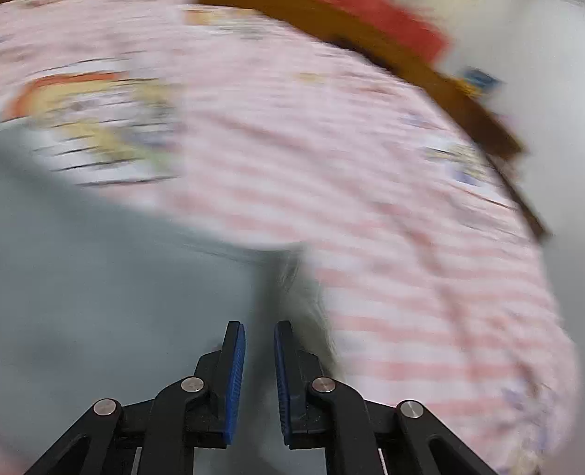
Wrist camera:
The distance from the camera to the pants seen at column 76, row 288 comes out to 4.5 in.
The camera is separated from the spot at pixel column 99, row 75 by 10.9 in.
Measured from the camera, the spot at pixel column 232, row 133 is 11.4 in away.
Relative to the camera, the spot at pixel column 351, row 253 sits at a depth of 9.6 in.
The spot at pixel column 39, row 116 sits 6.9 in from the camera.
